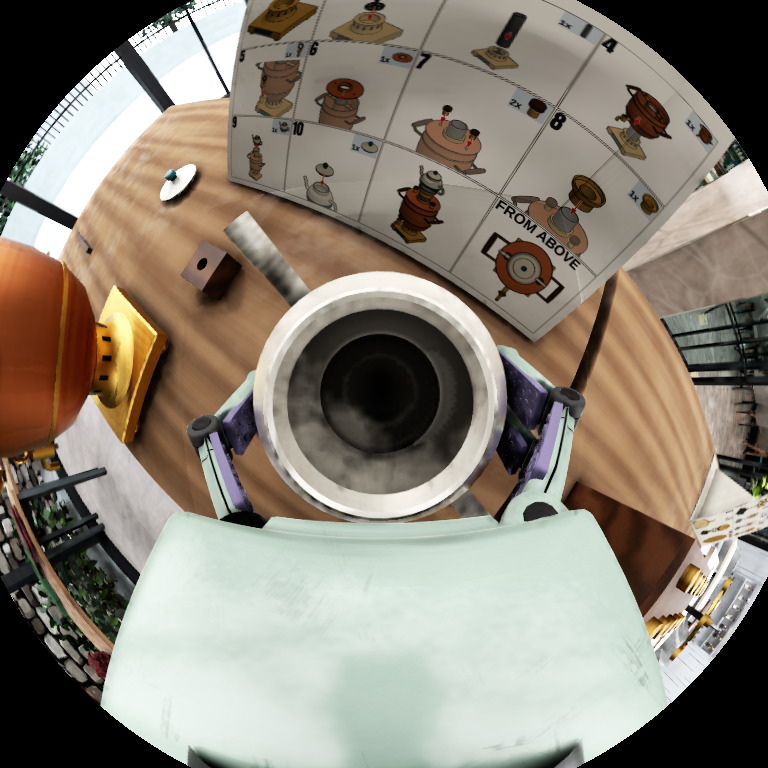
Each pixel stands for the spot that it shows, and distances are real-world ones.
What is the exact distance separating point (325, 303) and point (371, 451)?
11.0 cm

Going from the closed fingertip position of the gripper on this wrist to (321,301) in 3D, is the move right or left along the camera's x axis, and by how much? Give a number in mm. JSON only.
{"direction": "left", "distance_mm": 20}

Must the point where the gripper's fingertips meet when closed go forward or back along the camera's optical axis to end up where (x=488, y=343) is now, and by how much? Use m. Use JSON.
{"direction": "back", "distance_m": 0.041}

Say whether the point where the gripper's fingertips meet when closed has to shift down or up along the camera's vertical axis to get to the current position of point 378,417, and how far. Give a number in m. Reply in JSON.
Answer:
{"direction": "down", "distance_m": 0.019}

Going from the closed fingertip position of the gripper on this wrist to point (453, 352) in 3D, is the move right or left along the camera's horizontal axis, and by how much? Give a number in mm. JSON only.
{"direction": "right", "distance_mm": 40}

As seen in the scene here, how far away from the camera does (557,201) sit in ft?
0.400

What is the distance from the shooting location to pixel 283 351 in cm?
6.9

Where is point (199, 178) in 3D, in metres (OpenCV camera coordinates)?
(-0.271, -0.302, 0.223)

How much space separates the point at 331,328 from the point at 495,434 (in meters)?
0.098

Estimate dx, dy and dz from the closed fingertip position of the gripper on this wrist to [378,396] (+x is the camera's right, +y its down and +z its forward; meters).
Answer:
(-0.001, 0.006, 0.026)

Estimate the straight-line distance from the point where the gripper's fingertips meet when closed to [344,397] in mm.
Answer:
35

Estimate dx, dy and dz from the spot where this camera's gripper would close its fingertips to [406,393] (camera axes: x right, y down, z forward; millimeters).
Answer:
(16, 4, 26)

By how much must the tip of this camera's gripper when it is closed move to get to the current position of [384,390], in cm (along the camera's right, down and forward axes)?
(0.2, 0.3, 2.6)

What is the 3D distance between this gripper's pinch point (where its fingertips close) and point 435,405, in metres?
0.045

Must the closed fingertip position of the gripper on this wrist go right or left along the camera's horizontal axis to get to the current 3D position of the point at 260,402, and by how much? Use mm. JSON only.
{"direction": "left", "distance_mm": 43}

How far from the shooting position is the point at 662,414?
23.7 cm

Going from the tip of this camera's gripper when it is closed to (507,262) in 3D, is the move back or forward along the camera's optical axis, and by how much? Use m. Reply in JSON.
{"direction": "forward", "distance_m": 0.052}

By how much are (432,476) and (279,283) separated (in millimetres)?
124

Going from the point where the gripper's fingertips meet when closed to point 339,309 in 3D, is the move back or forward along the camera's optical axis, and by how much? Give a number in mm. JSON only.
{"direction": "back", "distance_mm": 57}

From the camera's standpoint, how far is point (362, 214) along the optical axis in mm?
208
